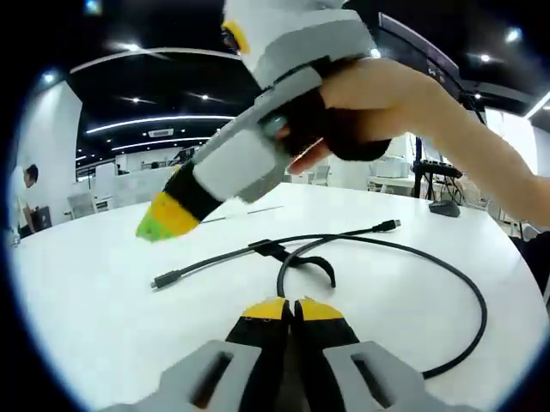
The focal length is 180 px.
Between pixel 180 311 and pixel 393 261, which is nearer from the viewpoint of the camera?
pixel 180 311

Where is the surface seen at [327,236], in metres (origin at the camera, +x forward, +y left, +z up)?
(0.250, -0.055, -0.035)

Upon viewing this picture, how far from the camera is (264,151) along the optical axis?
0.07 m

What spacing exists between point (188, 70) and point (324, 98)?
3.75m

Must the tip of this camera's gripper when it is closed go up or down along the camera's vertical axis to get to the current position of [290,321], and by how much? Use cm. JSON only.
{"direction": "down", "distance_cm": 2.5}

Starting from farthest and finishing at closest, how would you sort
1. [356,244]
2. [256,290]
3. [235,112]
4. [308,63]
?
[235,112]
[356,244]
[256,290]
[308,63]

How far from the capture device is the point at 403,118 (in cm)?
8.6

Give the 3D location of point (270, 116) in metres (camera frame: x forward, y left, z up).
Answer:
(0.065, 0.007, 0.038)

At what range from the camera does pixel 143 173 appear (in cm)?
74.0

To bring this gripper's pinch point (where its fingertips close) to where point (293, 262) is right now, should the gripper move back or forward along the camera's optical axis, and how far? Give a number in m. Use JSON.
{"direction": "forward", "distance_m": 0.066}

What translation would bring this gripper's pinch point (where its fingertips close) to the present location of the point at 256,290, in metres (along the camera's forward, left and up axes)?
(0.022, 0.025, -0.018)

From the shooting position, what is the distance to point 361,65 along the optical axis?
62 millimetres

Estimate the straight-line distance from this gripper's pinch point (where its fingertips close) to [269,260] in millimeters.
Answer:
78

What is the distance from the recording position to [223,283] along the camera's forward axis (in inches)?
6.03

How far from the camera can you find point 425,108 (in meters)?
0.07

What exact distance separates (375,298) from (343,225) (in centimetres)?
18.9

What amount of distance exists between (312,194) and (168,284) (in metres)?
0.57

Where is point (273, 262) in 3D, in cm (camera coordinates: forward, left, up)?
(19.5, 1.6, -5.6)

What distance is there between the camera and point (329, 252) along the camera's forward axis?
21.3 centimetres

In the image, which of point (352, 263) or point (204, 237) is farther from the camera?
point (204, 237)

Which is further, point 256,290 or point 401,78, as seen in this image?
point 256,290

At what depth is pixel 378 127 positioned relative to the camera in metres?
0.10

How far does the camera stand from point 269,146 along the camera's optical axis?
0.220 feet

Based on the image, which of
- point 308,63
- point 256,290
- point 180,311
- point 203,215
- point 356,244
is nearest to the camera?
point 308,63

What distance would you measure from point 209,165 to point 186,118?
531.5 centimetres

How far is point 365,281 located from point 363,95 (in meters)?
0.15

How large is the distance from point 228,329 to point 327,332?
7.4cm
